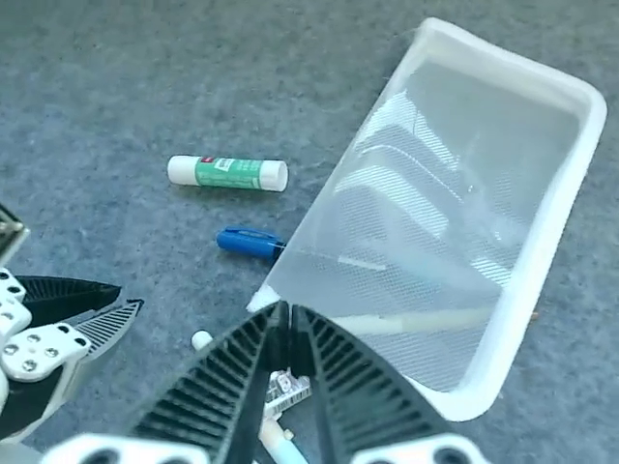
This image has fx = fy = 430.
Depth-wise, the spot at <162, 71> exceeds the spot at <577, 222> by 12.5 centimeters.
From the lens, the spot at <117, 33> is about 40.1 centimeters away.
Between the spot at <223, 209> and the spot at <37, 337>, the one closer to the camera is the spot at <37, 337>.
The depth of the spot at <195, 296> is 27.3 centimeters.
